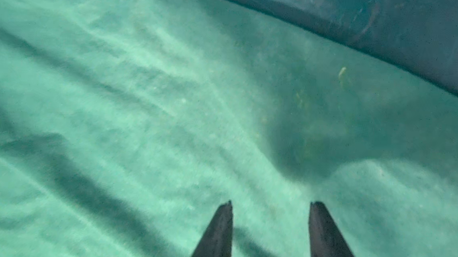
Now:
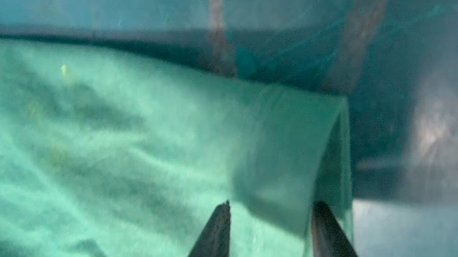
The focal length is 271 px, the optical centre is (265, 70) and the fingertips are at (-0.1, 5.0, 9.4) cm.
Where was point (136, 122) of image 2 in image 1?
[395, 143]
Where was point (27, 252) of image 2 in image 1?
[146, 218]
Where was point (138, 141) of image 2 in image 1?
[385, 160]
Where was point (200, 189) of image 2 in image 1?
[420, 221]
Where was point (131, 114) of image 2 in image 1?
[394, 134]
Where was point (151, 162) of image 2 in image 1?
[383, 182]
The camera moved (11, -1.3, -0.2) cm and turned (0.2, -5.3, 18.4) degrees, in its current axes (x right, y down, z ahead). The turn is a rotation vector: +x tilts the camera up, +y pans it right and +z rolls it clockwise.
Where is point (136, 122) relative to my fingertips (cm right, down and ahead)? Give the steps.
Same point in image 1: (395, 143)
Lens distortion: small
Without the rotation = (395, 143) rotated by (-0.2, 5.3, -18.4) degrees = (445, 97)
Disparity in x = 445 - 136 = 309 px
Pixels from centre = 445 - 265 = 180 px
Depth = (focal length · move right - pixels from centre · move ahead) / disparity = (271 · 11 - 180 · (-0.2)) / 309 = (2981 - (-36)) / 309 = 3017 / 309 = 9.8 cm
Right of the camera = (x - centre x) · depth / focal length = (136 - 265) · 9.8 / 271 = -4.7 cm
Down from the camera = (y - centre y) · depth / focal length = (122 - 70) · 9.8 / 271 = 1.9 cm
From the fingertips = (right, down, depth) - fingertips = (-4.7, 1.9, 9.8) - (-0.1, 5.0, 9.4) = (-4.6, -3.1, 0.4) cm
If I closed now, would that point be between the fingertips? no
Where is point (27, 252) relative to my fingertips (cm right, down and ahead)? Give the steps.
Same point in image 1: (146, 218)
Lens distortion: small
Without the rotation = (146, 218) rotated by (-0.2, 5.3, -18.4) degrees = (225, 241)
Disparity in x = 225 - 27 = 198 px
Pixels from centre = 225 - 265 = -40 px
Depth = (focal length · move right - pixels from centre · move ahead) / disparity = (271 · 11 - (-40) · (-0.2)) / 198 = (2981 - 8) / 198 = 2973 / 198 = 15.0 cm
Right of the camera ≈ -13.2 cm
Down from the camera ≈ 9.5 cm
From the fingertips = (right, down, depth) - fingertips = (-13.2, 9.5, 15.0) - (-0.1, 5.0, 9.4) = (-13.1, 4.5, 5.6) cm
If I closed now, would that point be between the fingertips? no
